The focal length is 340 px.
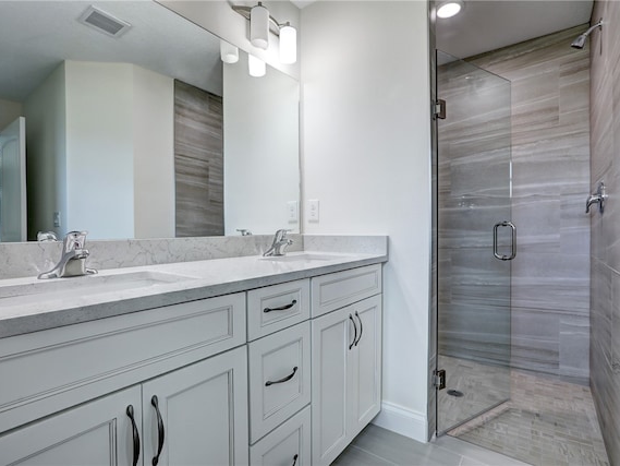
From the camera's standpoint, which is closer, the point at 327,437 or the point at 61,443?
the point at 61,443

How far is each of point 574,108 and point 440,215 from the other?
1.36m

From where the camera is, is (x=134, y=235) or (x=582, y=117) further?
(x=582, y=117)

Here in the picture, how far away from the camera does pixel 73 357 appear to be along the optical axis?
649mm

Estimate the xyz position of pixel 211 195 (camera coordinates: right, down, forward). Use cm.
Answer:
(-49, -18, 167)

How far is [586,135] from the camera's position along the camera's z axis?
228cm

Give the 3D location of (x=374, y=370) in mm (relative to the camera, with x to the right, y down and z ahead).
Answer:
(322, 689, 1698)

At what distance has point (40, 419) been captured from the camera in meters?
0.61

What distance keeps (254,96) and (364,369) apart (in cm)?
155

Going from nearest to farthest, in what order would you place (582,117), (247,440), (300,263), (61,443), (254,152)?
(61,443)
(247,440)
(300,263)
(254,152)
(582,117)

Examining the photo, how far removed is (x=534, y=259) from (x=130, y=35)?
109 inches

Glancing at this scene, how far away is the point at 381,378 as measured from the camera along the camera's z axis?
5.86 feet

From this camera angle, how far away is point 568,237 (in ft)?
7.64

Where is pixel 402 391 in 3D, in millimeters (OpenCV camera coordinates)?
(477, 816, 1747)

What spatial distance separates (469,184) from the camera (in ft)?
7.23

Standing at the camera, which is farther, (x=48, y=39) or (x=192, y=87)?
(x=192, y=87)

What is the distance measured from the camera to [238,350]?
968mm

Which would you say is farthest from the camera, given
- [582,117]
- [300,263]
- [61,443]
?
[582,117]

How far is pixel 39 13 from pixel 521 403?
293cm

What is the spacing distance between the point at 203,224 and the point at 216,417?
0.93 m

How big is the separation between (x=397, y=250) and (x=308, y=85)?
1146mm

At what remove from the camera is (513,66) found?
2.53 m

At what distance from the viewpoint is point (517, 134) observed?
2.52 meters
